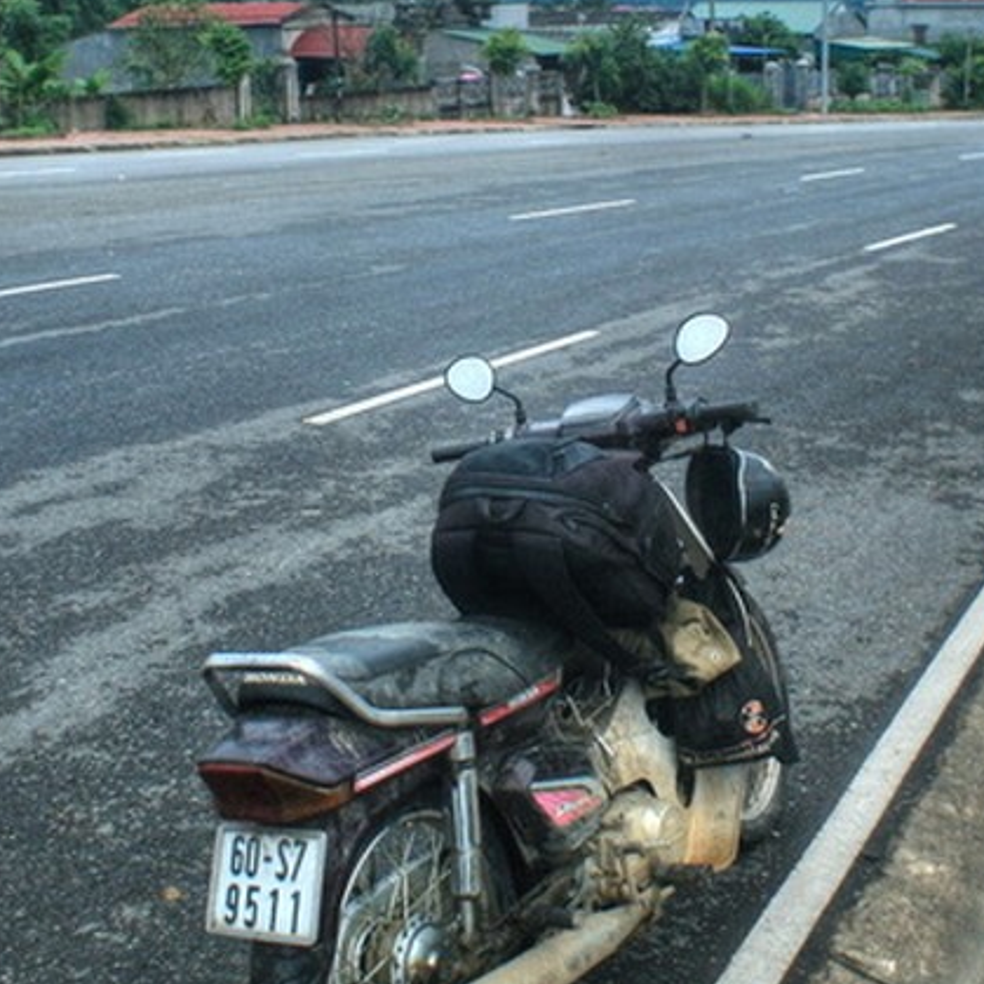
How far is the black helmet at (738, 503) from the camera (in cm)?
333.6
